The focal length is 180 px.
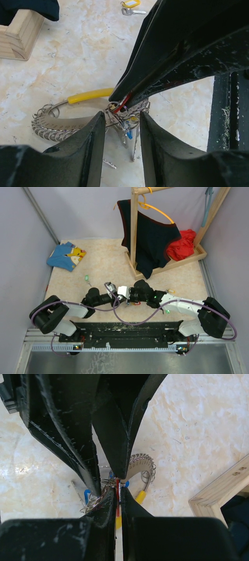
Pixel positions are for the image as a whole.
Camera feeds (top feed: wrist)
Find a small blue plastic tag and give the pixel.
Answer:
[128, 135]

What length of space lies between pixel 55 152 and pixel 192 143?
0.714 ft

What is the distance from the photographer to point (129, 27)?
35.0 cm

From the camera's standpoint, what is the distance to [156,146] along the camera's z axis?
0.082 meters

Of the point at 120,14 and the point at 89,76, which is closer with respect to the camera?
the point at 89,76

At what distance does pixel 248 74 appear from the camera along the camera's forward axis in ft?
1.066

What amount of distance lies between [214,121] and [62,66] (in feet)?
0.846

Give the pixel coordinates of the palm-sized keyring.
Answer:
[89,96]

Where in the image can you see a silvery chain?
(51, 131)

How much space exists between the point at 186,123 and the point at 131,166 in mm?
103

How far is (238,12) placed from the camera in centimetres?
6.3

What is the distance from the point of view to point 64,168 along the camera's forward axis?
0.164 ft

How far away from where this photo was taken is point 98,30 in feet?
1.085

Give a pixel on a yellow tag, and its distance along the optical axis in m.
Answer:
(130, 3), 0.390 m

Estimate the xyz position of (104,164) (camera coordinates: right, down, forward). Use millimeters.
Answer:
(-24, 84, 209)

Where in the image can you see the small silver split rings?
(118, 107)

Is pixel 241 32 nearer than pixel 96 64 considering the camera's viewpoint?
Yes

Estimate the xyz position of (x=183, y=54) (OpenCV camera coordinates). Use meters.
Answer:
(0.030, -0.020, 0.092)

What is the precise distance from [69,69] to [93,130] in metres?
0.193

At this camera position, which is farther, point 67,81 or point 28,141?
point 67,81

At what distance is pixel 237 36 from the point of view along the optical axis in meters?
0.066

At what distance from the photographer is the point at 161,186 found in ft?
0.230
